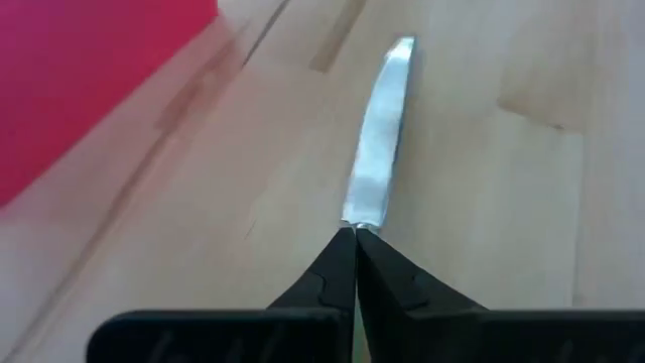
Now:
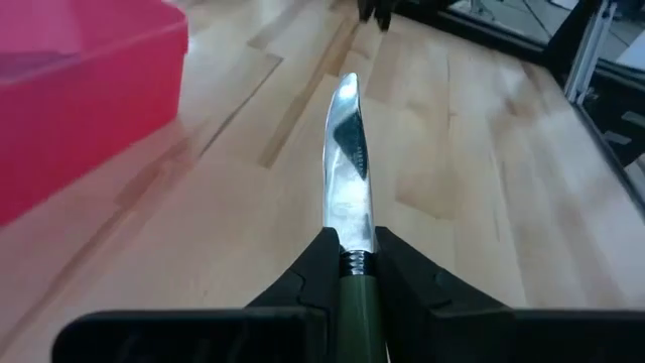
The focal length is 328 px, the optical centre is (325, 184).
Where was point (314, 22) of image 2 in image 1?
out of view
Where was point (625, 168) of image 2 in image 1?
out of view
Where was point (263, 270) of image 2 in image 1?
[317, 202]
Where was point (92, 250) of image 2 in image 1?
[138, 180]
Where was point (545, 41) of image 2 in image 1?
out of view
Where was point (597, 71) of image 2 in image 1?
out of view
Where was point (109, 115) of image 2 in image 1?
[129, 22]
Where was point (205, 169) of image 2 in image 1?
[250, 80]
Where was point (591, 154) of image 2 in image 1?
out of view
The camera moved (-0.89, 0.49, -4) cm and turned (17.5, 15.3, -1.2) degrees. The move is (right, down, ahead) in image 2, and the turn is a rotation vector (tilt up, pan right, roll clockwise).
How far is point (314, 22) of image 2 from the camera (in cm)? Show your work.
Match in image 1: out of view, so can't triangulate
Depth by eye ≈ 41.5 cm
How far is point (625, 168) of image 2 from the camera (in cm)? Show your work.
Match in image 1: out of view, so can't triangulate
Depth by eye ≈ 34.7 cm
